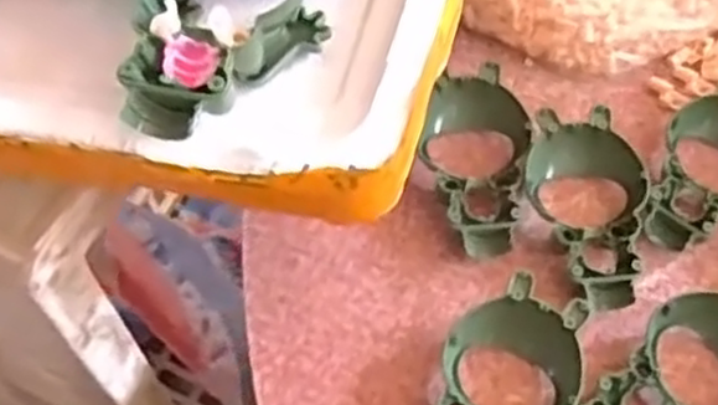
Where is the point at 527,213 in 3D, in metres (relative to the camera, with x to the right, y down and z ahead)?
(0.084, 0.005, 0.428)

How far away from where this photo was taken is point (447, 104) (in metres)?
0.442

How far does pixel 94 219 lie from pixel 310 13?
0.110 meters

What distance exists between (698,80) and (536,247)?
148mm

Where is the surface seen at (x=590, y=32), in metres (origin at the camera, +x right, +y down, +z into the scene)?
(0.127, -0.093, 0.463)

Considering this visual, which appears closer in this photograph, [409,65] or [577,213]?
[409,65]

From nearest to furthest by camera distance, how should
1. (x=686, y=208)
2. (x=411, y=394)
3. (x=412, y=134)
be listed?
(x=412, y=134), (x=411, y=394), (x=686, y=208)

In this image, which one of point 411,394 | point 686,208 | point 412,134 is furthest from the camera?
point 686,208

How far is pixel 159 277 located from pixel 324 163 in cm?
73.9

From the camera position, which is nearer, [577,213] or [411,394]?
[411,394]

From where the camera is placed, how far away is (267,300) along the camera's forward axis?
1.364 feet

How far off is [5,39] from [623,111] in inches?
11.91

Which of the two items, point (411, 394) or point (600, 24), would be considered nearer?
point (411, 394)

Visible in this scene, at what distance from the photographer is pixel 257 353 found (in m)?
0.403

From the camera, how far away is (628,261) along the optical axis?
0.402 m

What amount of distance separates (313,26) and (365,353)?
0.155m

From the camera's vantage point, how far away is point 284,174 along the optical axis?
282 mm

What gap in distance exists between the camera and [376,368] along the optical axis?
0.397 m

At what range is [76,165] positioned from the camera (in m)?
0.331

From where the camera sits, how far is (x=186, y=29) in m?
0.303

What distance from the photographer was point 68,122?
0.971ft

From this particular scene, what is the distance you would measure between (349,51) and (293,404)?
0.160 m

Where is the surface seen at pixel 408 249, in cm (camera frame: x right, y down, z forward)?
(2.5, 2.2, 42.8)
